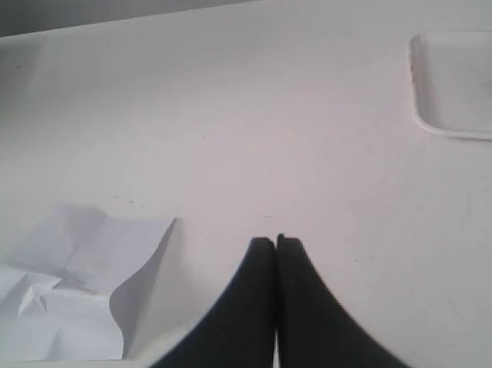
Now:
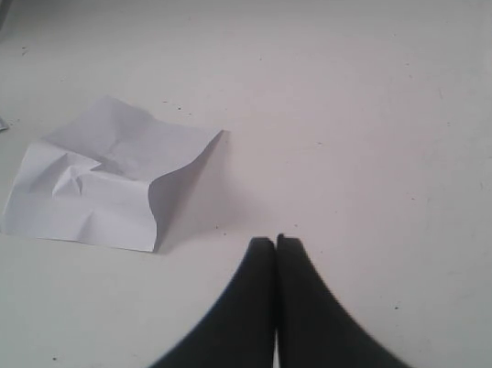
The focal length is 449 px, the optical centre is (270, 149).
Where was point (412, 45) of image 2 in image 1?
[340, 102]
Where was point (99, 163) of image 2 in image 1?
[59, 279]
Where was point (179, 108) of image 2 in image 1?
[131, 201]
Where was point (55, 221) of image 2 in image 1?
[24, 344]
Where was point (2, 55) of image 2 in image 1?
out of view
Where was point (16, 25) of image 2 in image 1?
out of view
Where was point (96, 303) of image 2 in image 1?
out of view
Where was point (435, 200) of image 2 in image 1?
[375, 258]
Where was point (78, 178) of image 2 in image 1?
[41, 296]
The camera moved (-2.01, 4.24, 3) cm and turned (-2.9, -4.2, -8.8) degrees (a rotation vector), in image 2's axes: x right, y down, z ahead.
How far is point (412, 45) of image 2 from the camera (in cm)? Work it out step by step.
Same point in image 1: (340, 102)
Lens distortion: small
Corrected for the turn = (340, 102) rotated by (2.9, 4.2, 8.8) degrees = (383, 92)
Disparity in y = 92 − 45 = 47 px
Pixels from centre = 92 − 149 = -57 px
Depth = (focal length × move down − pixels from centre × move ahead) ÷ disparity = (449 × 4.24 − (-57) × 3) ÷ 47 = (1903.76 − (-171)) ÷ 47 = 2074.76 ÷ 47 = 44.1 cm
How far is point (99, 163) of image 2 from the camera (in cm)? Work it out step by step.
Same point in image 1: (59, 279)
Lens distortion: small
Corrected for the turn = (59, 279) rotated by (2.9, 4.2, 8.8) degrees = (85, 221)
Disparity in y = 221 − 163 = 58 px
Pixels from centre = 221 − 149 = 72 px
Depth = (focal length × move down − pixels from centre × move ahead) ÷ disparity = (449 × 4.24 − 72 × 3) ÷ 58 = (1903.76 − 216) ÷ 58 = 1687.76 ÷ 58 = 29.1 cm
